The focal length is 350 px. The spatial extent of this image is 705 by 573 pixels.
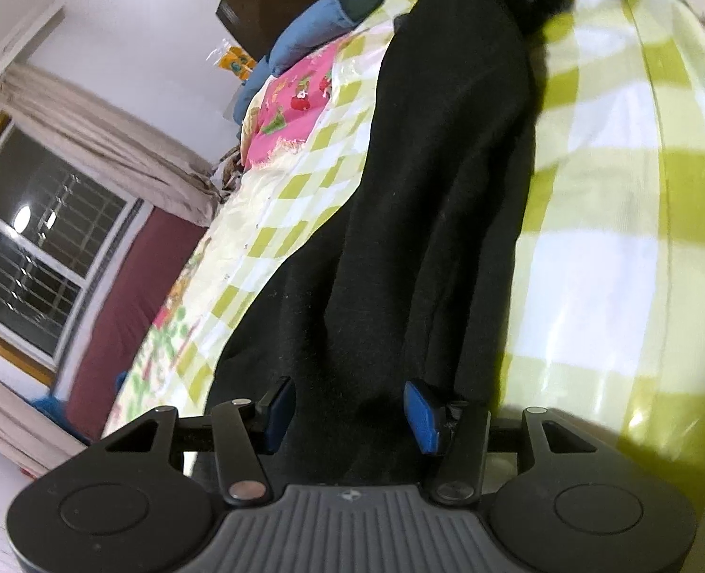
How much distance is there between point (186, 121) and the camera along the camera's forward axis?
1988 millimetres

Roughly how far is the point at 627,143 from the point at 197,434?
0.217 m

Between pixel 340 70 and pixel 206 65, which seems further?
pixel 206 65

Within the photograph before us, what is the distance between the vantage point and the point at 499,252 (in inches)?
6.39

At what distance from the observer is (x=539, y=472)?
0.060m

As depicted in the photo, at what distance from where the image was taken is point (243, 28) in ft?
3.653

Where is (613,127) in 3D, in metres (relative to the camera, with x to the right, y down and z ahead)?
(0.136, -0.085, 0.135)

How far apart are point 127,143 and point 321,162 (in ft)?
6.173

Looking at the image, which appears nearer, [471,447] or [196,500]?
[196,500]

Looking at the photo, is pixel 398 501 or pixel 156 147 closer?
pixel 398 501

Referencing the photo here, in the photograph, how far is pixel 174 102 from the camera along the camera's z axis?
1911mm

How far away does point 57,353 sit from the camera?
179.8cm

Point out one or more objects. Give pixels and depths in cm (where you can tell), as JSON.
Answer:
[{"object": "pink printed cloth", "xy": [296, 112], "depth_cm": 74.8}, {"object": "blue pillow", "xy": [319, 22], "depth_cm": 62.6}, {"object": "window", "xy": [39, 258]}, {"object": "green-and-white checked sheet", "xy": [622, 239], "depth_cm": 11.7}]

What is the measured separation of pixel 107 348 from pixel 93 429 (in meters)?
0.563

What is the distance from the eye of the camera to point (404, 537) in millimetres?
47

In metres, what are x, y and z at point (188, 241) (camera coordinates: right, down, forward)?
(-0.979, -0.281, 1.963)

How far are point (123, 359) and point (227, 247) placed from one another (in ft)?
5.368

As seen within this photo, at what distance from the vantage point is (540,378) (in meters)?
0.120
